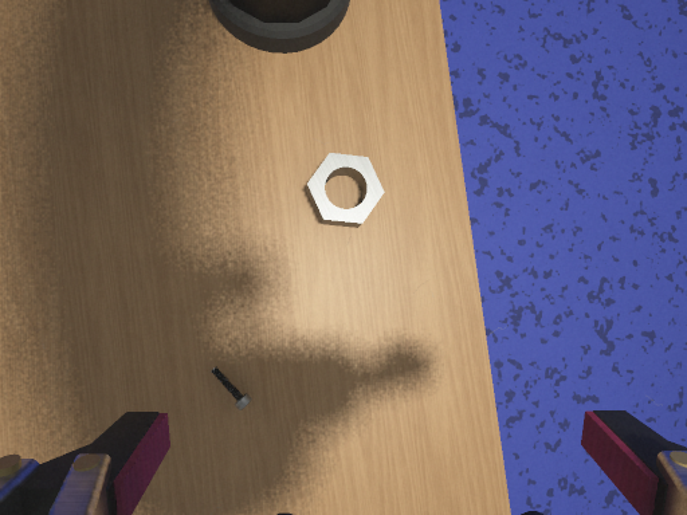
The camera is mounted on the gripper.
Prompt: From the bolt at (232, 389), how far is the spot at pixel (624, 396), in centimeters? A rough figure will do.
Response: 24 centimeters

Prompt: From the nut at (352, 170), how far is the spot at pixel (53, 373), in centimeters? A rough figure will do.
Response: 20 centimeters

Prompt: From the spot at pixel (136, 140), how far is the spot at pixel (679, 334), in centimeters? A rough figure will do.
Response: 36 centimeters

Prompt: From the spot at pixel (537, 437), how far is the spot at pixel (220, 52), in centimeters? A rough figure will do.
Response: 31 centimeters

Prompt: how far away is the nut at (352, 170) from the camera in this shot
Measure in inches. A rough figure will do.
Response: 11 inches

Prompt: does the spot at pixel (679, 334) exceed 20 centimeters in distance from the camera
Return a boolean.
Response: True

